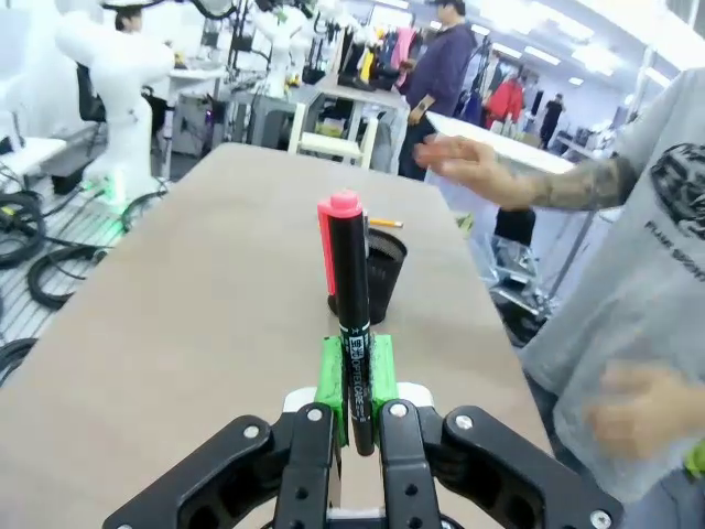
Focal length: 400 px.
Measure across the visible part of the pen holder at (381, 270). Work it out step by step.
Physical size: about 10.8 cm
Edges: (384, 317), (388, 233)
Apparent size = sqrt((388 - 384)^2 + (317 - 233)^2) = 84 px
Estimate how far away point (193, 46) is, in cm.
251.0
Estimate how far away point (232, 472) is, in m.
0.084
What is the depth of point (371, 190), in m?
0.910
